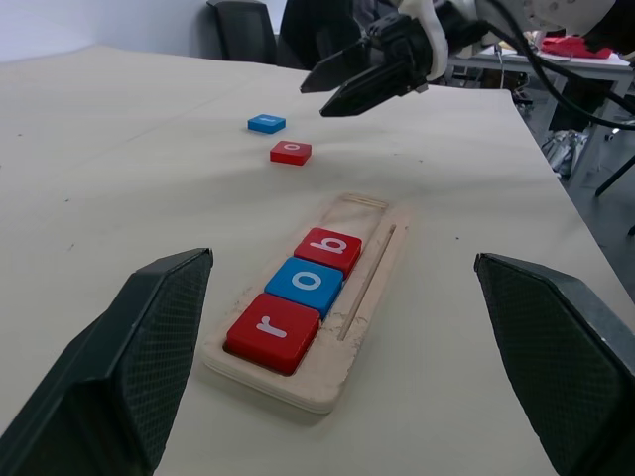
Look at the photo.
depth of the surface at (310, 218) 244 millimetres
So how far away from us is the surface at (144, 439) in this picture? 63 millimetres
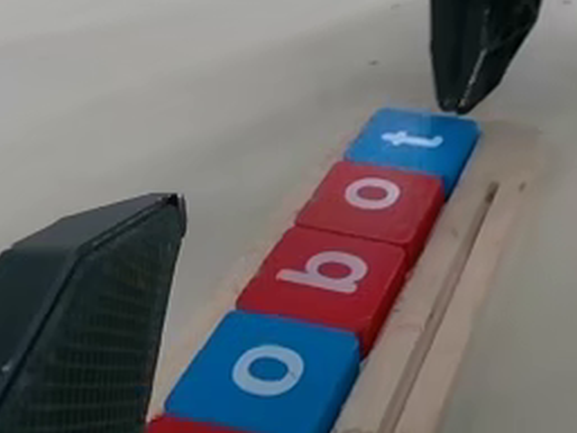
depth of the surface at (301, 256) 196 millimetres
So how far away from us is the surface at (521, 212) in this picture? 223 millimetres
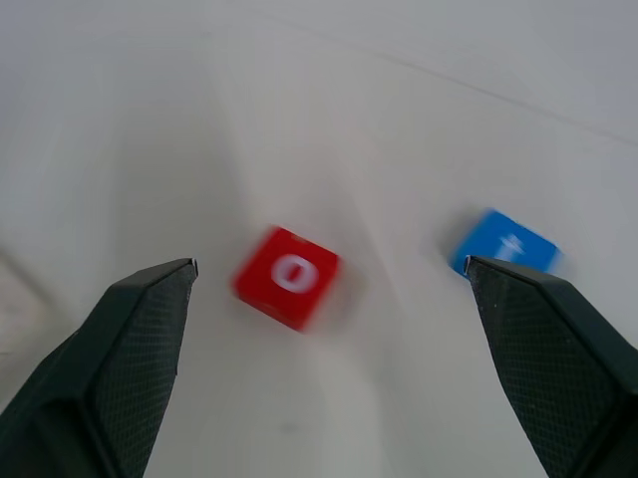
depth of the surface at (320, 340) 146 millimetres
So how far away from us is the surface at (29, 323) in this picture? 144 millimetres
